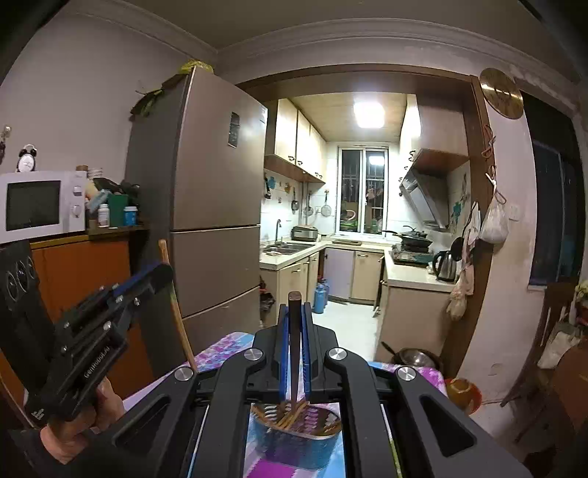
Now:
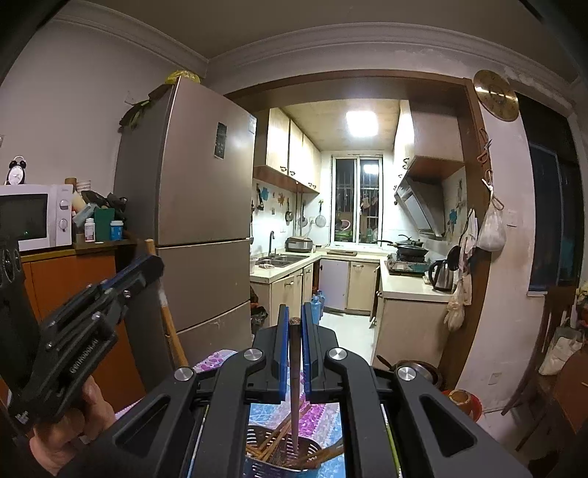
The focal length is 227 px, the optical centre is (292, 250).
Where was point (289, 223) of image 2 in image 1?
[294, 211]
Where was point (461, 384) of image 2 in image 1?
[462, 373]
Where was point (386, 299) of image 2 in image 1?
[390, 287]
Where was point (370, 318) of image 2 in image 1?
[374, 307]
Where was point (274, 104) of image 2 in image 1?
[283, 94]
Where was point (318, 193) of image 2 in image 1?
[324, 183]
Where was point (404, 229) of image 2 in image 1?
[408, 220]
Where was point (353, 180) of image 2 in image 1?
[359, 171]
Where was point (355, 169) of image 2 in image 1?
[360, 160]
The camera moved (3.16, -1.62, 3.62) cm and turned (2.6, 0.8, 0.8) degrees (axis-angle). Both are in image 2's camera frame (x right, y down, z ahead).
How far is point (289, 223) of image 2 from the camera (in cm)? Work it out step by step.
Same point in image 1: (294, 211)
Lens distortion: small
With the camera's turn undone = (294, 211) rotated by (-2.6, -0.8, -0.8) degrees = (290, 222)
Shift in x = 290 − 289 = 1 px, too small to triangulate
Depth ≈ 328.1 cm
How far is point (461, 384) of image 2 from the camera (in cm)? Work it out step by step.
Same point in image 1: (462, 373)
Lens distortion: too large to triangulate
Depth ≈ 90.4 cm
